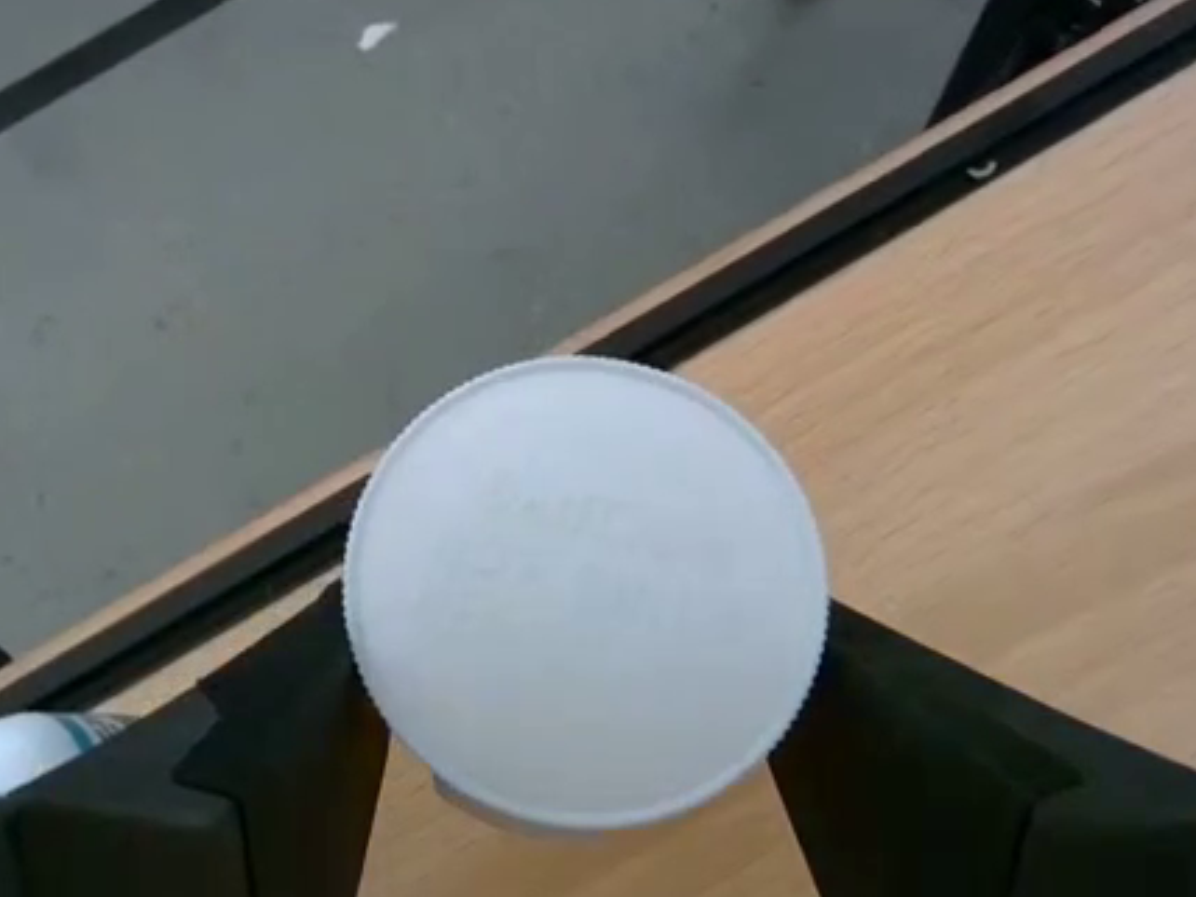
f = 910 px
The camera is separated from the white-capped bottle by 8.1 cm.
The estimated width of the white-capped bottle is 4.4 cm.
